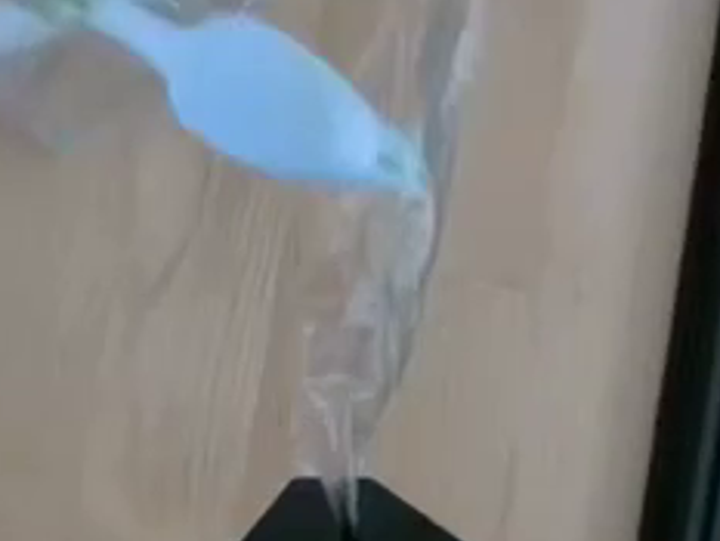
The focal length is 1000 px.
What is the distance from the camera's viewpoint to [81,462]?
0.247 metres

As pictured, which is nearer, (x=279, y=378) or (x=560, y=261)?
(x=279, y=378)

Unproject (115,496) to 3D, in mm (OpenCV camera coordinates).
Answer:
(-65, 59, 252)

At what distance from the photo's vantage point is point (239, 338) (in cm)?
27.4

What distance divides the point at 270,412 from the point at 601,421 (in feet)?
0.421

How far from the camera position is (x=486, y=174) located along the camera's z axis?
32.5cm

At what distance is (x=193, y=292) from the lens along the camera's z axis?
267 mm

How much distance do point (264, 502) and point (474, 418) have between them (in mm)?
78

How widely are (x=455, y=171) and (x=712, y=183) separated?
110mm

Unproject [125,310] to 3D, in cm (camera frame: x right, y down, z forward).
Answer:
(-6.2, 1.1, 25.6)

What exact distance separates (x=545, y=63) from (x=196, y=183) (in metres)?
0.134

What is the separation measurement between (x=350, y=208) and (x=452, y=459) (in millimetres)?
85

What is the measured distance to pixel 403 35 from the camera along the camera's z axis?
308mm

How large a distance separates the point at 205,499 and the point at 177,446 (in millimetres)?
17

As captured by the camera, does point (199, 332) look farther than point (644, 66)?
No

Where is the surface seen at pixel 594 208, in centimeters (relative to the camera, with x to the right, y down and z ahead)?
(7.8, -2.0, 35.1)

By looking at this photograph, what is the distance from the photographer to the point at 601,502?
34.8 cm

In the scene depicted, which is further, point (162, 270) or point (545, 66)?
point (545, 66)

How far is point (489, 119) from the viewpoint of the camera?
1.071 feet

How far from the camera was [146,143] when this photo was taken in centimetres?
26.1

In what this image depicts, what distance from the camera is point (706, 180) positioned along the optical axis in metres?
0.374
